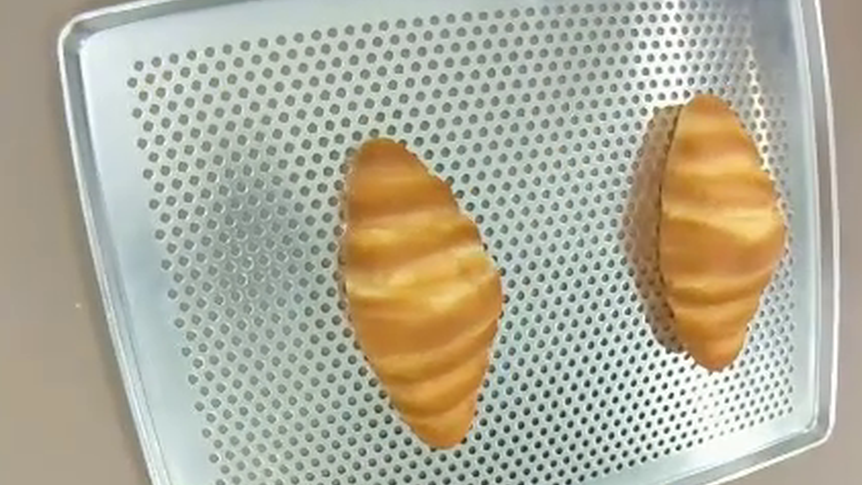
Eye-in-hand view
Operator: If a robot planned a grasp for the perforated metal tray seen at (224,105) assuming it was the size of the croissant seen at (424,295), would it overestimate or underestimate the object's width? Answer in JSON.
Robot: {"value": "underestimate"}
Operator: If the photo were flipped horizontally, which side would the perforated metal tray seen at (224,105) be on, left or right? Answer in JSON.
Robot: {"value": "right"}
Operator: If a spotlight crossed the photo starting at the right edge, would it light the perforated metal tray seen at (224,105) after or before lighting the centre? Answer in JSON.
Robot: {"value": "after"}
